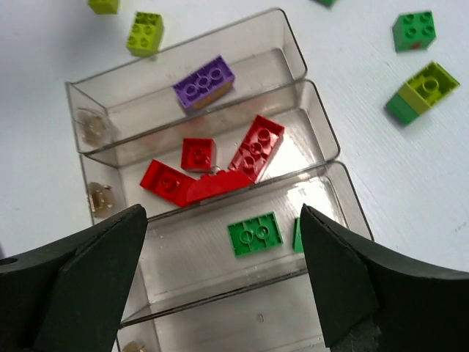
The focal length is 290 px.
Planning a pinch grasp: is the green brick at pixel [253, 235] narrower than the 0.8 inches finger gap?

no

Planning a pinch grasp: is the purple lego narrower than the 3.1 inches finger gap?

yes

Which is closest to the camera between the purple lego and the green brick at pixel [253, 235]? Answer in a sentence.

Pretty sure it's the green brick.

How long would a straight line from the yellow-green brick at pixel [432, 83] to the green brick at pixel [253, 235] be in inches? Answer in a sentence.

It's about 8.3 inches.

